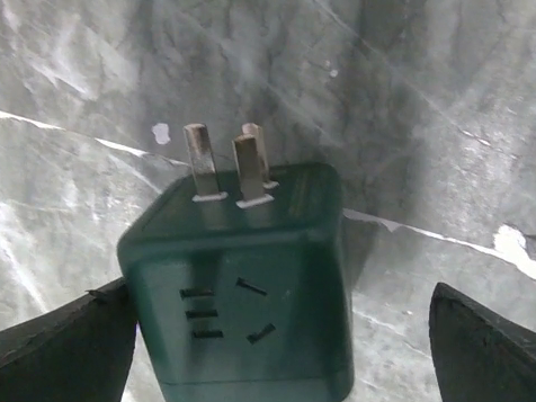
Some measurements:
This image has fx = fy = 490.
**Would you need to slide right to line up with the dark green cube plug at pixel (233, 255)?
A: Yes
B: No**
B

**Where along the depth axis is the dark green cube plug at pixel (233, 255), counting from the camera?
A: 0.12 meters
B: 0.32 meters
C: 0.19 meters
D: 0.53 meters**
A

